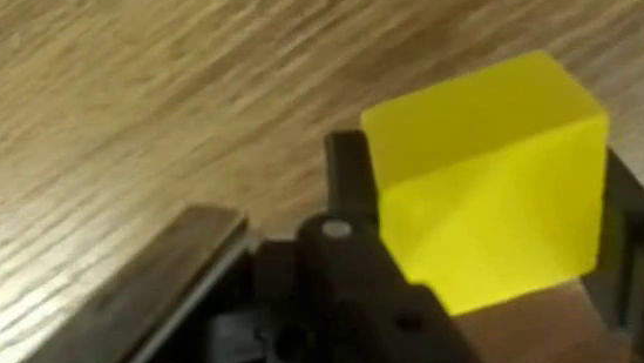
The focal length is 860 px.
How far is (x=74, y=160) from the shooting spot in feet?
0.682

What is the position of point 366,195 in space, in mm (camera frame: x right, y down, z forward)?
(7, 2, 141)

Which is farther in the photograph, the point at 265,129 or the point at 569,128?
the point at 265,129

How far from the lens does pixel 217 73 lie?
0.195 meters

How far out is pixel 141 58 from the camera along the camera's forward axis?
0.194m

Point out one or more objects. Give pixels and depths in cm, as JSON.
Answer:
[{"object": "yellow block", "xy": [495, 213], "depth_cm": 14.4}]

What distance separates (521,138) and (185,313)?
6.2 centimetres

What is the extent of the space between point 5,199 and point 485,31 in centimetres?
12.3

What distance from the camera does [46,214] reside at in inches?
8.50

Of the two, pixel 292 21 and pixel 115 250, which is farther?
pixel 115 250

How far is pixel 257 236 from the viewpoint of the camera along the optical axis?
0.715ft

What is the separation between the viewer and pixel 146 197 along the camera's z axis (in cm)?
21.3

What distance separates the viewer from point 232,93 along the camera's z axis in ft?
0.649

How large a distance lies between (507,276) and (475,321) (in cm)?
8.3

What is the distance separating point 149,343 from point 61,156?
11.6cm

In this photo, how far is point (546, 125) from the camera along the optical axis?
0.455 ft

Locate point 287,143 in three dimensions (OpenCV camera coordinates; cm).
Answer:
(-0.8, -0.9, 20.4)

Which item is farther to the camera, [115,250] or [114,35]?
[115,250]
